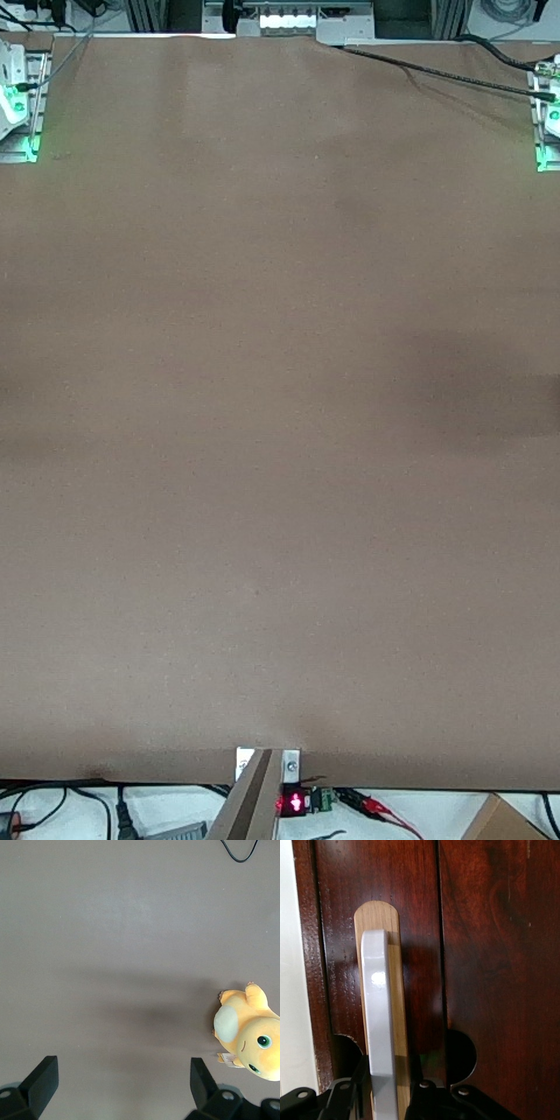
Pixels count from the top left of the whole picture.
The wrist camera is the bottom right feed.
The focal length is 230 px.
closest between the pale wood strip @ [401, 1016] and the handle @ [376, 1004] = The handle.
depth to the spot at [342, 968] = 150 mm.
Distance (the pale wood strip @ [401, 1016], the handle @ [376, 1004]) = 26 mm.
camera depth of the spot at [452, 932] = 149 mm.
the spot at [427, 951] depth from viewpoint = 150 mm.
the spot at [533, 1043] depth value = 160 mm.
